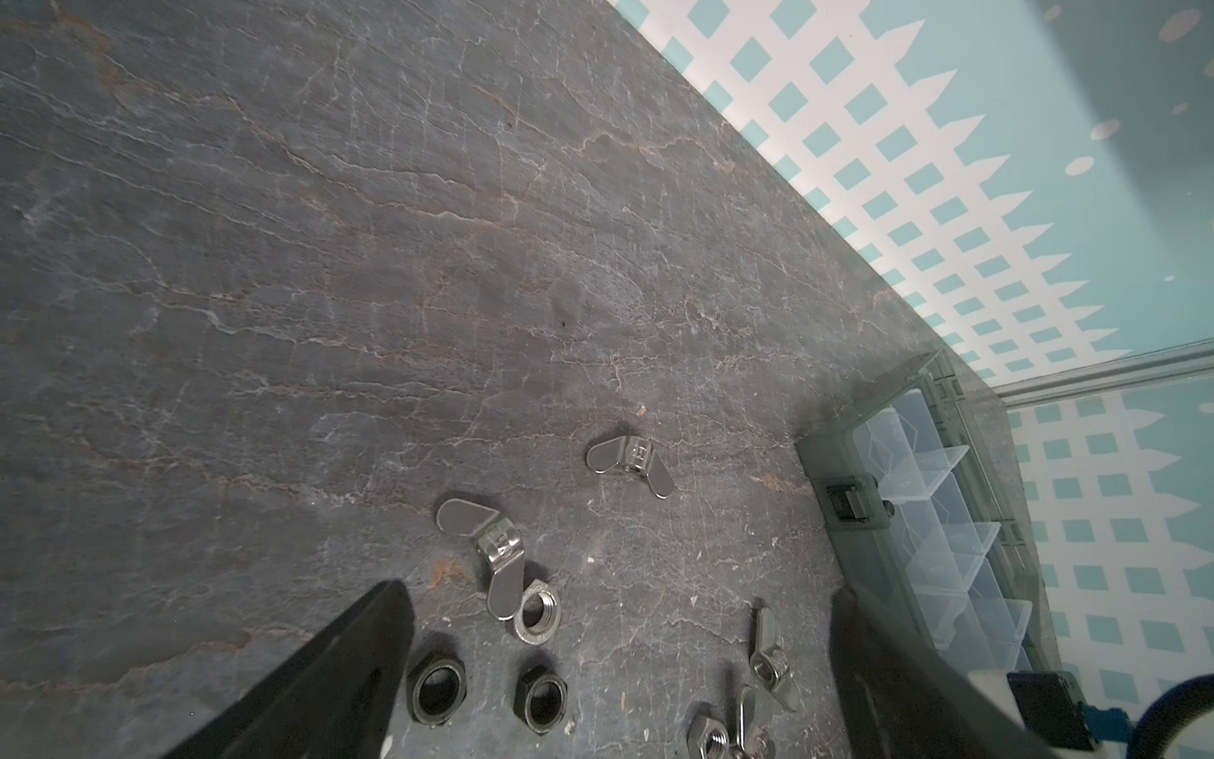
Determine the physical width of the black hex nut at column 541, row 691.
A: 0.055 meters
B: 0.026 meters
B: 0.026 meters
Checking: how far is the black hex nut at column 541, row 691 from my camera right now?
A: 0.193 meters
B: 0.101 meters
A: 0.193 meters
How far is the silver nut at column 541, row 602 from me, looking through this camera?
A: 0.364 meters
B: 0.208 meters
C: 0.635 meters
D: 0.119 meters
B: 0.208 meters
how far is it the silver nut at column 541, row 602 to the black hex nut at column 541, row 691
A: 0.019 meters
B: 0.061 meters
C: 0.034 meters
D: 0.010 meters
C: 0.034 meters
